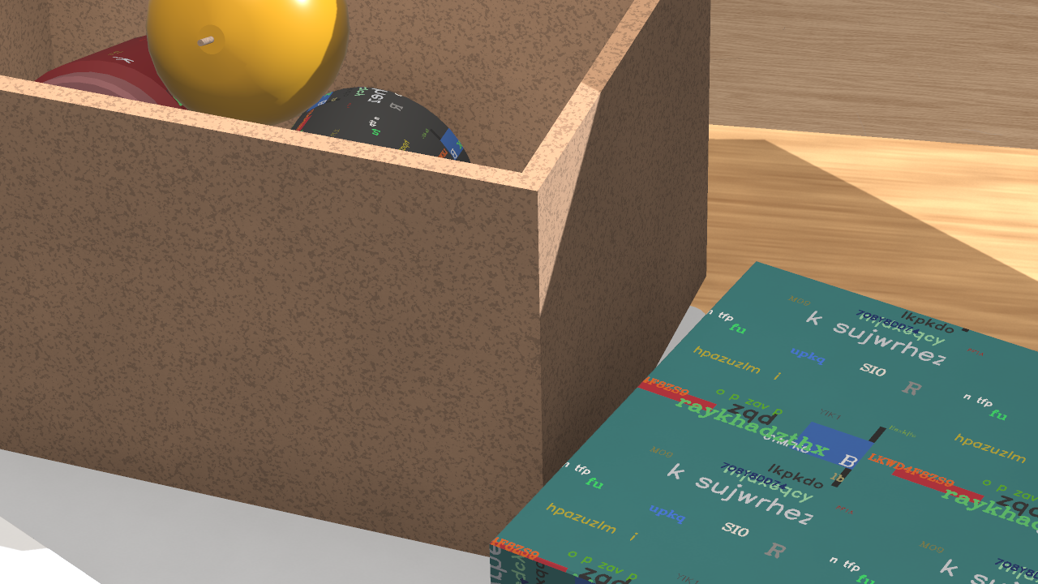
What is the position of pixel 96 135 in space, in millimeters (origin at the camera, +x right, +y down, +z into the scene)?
(-153, -56, 1290)

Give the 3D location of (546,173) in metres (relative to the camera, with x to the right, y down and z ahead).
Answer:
(0.010, -0.041, 1.243)

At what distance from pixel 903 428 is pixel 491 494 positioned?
154 millimetres

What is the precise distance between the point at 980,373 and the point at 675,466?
0.421 ft

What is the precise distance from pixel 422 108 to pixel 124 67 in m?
0.13

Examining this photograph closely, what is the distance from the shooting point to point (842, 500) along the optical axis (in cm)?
127.9

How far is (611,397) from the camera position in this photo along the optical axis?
1377mm

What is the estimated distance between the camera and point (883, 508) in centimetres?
127.5

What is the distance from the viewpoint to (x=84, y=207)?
1.31m

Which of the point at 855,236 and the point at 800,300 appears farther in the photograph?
the point at 855,236

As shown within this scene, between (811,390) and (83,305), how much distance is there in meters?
0.27

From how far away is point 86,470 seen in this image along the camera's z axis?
138.6 cm

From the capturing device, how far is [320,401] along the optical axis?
1325 mm

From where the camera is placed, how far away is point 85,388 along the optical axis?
1.36 m

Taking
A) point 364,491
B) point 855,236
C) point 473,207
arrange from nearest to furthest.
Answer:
1. point 473,207
2. point 364,491
3. point 855,236

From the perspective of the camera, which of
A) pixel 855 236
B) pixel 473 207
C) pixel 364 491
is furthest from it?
pixel 855 236

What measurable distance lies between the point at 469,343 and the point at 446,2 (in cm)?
20.8

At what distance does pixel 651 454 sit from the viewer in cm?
130.3

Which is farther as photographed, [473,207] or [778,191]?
[778,191]

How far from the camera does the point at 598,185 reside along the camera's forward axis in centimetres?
130.6

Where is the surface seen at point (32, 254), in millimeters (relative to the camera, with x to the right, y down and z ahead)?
(-182, -14, 1334)

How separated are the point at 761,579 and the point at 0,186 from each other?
318 mm

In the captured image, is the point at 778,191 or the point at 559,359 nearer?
the point at 559,359
